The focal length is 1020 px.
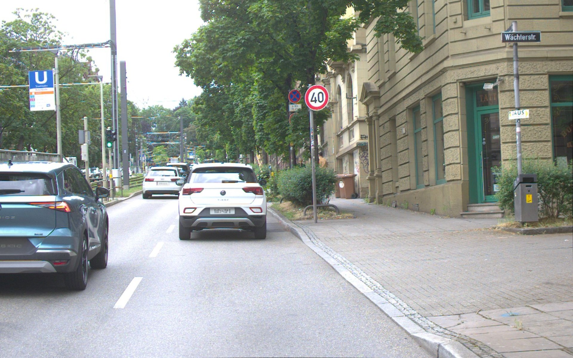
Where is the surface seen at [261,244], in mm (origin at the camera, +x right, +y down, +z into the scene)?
(-442, 1315, 19616)

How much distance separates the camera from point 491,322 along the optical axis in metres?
9.54

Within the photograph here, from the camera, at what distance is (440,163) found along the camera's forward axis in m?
26.2

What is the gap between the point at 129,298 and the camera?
1188 cm

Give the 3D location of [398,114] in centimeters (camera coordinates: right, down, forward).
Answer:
(350, -187, 3137)

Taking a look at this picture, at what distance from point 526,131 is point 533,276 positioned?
1055 cm

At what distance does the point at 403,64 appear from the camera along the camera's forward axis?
3161 centimetres

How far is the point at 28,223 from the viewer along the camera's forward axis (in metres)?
11.0

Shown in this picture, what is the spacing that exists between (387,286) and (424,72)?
15951 millimetres

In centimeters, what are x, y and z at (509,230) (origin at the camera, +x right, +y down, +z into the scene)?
(428, 104, 1948)

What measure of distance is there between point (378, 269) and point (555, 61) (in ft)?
33.9

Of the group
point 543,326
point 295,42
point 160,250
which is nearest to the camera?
point 543,326

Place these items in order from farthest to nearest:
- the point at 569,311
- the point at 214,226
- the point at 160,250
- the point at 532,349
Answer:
the point at 214,226
the point at 160,250
the point at 569,311
the point at 532,349

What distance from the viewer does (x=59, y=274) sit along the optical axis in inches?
435

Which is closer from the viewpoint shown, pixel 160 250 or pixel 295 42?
pixel 160 250

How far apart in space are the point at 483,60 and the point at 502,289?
12560 millimetres

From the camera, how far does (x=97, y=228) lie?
13.3 m

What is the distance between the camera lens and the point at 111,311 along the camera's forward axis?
1073 centimetres

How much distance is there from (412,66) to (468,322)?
20245 millimetres

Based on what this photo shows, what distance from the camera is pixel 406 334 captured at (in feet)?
30.4

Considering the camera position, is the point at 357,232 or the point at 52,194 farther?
the point at 357,232

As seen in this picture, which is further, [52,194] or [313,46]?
[313,46]

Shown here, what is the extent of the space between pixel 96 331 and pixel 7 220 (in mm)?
2178
